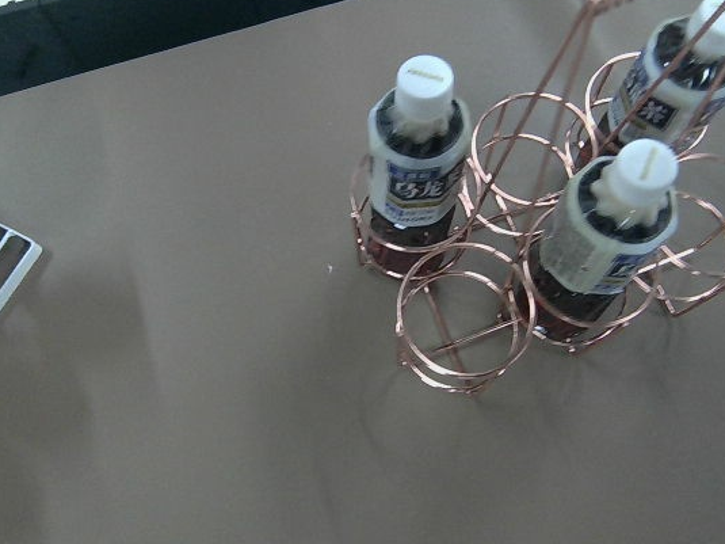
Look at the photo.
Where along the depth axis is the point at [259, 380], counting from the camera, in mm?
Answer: The depth is 501 mm.
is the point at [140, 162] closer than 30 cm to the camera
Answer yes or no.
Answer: No
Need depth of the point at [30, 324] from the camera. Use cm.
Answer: 52.5 cm, roughly.
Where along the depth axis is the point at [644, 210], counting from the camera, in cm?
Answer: Its depth is about 33.9 cm.
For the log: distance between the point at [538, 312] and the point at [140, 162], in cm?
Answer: Close to 36.9 cm.
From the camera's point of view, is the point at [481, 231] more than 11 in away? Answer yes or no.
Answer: Yes
